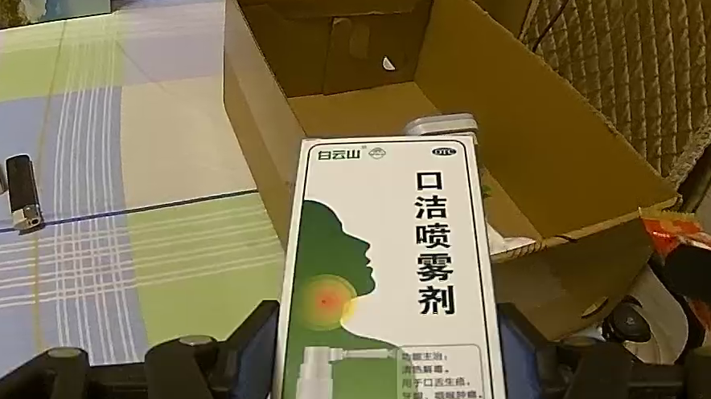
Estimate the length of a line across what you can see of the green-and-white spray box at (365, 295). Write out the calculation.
Physical size ~ 5.3 cm
Endpoints: (282, 290), (495, 304)
Size in the image = sqrt((495 - 282)**2 + (304 - 290)**2) = 213 px
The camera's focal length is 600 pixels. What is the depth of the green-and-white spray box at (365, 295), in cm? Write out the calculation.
Depth = focal length * physical size / size in the image = 600 * 5.3 / 213 = 14.9 cm
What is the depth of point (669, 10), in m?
0.777
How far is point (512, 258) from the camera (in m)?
0.299
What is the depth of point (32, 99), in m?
0.518
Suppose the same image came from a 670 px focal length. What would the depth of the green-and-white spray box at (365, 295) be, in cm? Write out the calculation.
Depth = focal length * physical size / size in the image = 670 * 5.3 / 213 = 16.7 cm
